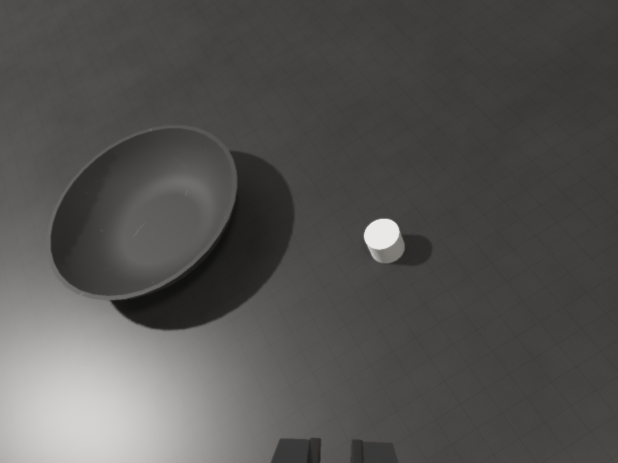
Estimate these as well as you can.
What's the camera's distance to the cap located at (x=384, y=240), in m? 0.402 metres.
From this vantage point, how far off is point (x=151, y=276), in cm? 46.1 centimetres.
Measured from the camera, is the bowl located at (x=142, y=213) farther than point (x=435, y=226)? Yes.
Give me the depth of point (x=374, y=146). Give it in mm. 467 millimetres.
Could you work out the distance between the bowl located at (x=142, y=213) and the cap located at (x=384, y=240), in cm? 19.1 centimetres.
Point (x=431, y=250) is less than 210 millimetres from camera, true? No.
